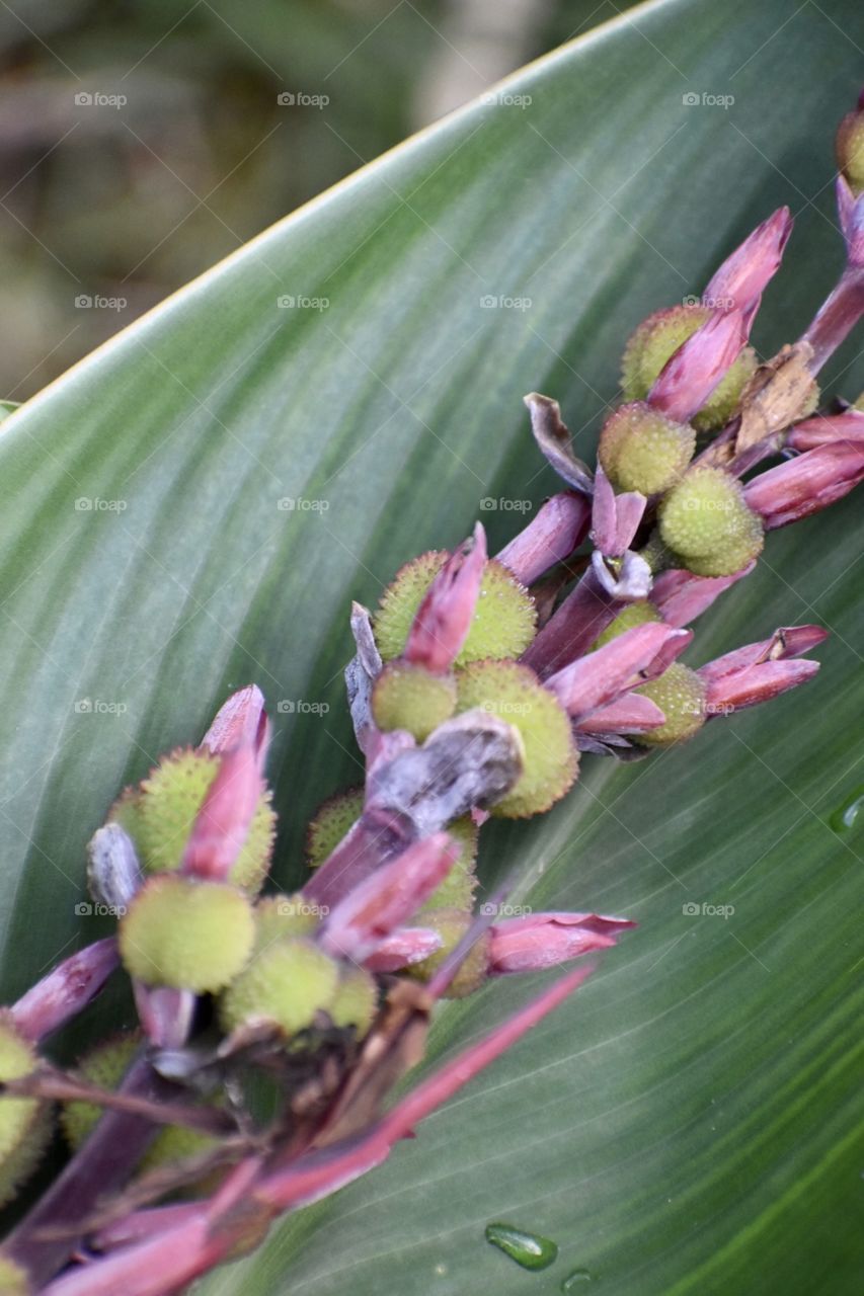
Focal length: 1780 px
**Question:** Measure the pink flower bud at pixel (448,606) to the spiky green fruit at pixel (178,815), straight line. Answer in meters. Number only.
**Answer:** 0.035

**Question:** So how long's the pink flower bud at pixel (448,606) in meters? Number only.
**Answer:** 0.015

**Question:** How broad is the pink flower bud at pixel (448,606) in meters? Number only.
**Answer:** 0.005

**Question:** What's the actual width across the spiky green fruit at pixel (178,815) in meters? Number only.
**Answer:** 0.016

